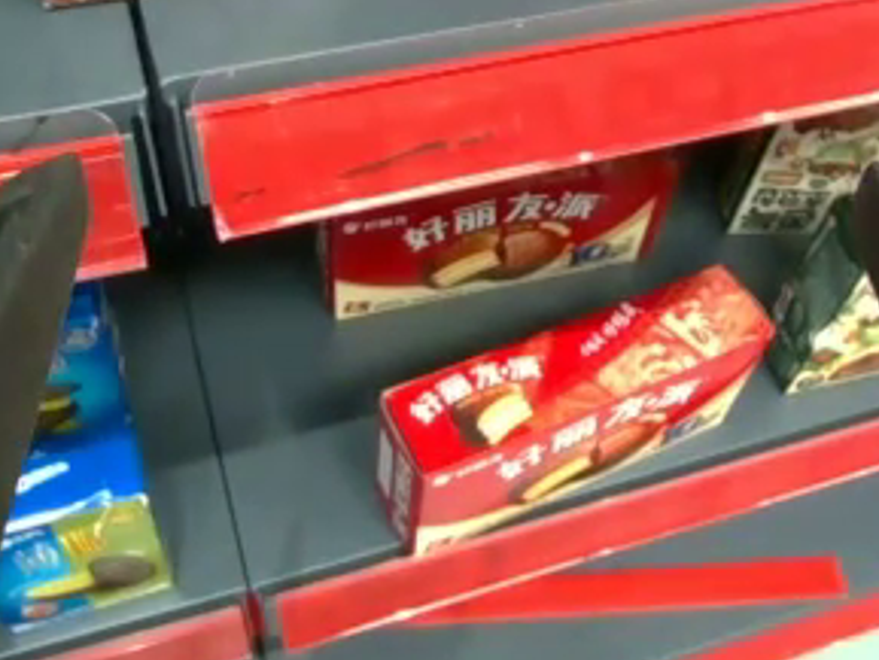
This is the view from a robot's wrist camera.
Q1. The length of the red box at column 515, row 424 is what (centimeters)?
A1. around 25.5 centimeters

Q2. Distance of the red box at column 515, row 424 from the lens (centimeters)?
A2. 54.4 centimeters or so.

